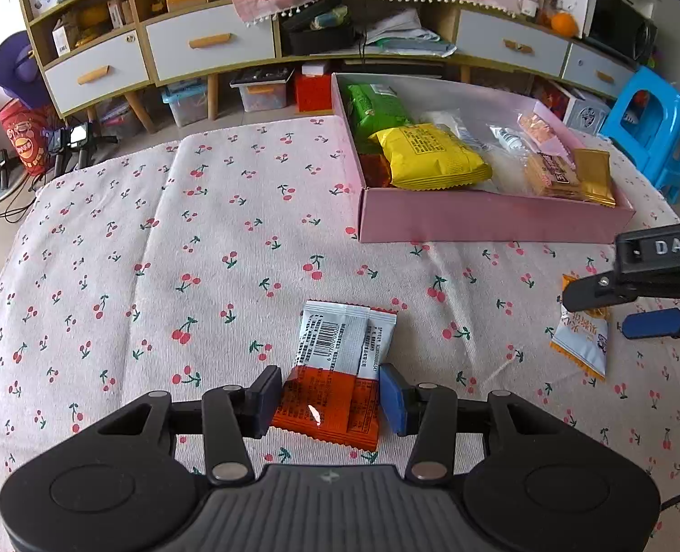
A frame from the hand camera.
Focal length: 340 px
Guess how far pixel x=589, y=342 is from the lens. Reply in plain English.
Roughly 16.7 centimeters.

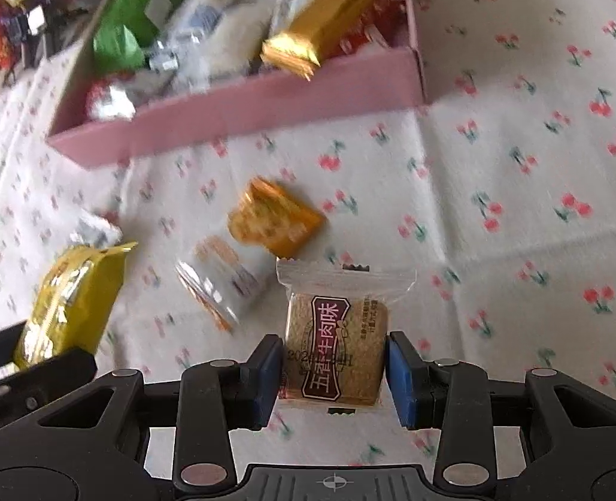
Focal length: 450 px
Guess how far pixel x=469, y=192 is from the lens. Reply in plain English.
Roughly 20.2 centimeters.

